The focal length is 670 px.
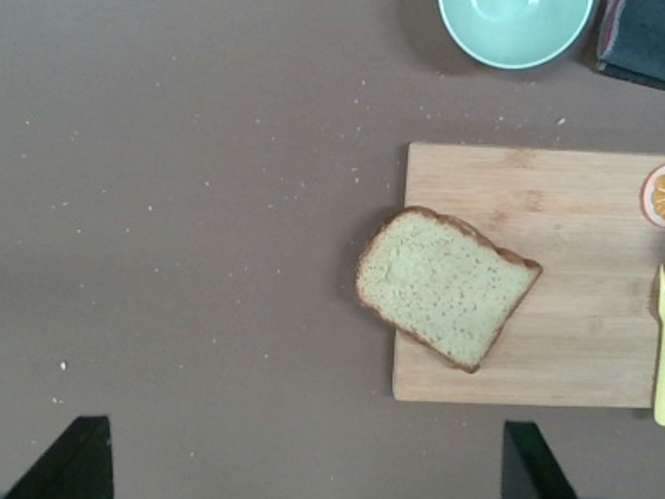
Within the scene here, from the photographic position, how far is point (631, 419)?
642 millimetres

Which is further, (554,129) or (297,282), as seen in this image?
(297,282)

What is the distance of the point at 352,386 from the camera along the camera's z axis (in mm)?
638

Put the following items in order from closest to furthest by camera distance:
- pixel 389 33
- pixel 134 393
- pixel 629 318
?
pixel 389 33 < pixel 629 318 < pixel 134 393

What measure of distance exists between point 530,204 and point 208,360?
0.326m

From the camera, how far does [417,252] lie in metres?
0.564

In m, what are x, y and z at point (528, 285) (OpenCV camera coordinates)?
(0.170, 0.031, 0.571)

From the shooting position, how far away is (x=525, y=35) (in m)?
0.520

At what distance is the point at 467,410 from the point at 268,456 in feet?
0.644

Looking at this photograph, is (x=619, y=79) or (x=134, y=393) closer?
(x=619, y=79)

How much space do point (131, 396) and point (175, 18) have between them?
0.350m

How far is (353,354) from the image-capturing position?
2.062 ft

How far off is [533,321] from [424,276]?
0.116 meters

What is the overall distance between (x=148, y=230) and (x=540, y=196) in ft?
1.137

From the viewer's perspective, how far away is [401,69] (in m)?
0.553

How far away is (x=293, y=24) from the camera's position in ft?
1.786

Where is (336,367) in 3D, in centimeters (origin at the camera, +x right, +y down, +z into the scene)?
(0.5, 11.0, 63.2)

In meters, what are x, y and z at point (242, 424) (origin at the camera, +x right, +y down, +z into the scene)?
(-0.085, 0.165, 0.650)

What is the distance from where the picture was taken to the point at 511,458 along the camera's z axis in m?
0.139

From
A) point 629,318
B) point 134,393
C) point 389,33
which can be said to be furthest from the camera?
point 134,393

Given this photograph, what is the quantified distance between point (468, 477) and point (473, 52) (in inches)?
16.13

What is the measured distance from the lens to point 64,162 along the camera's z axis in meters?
0.581
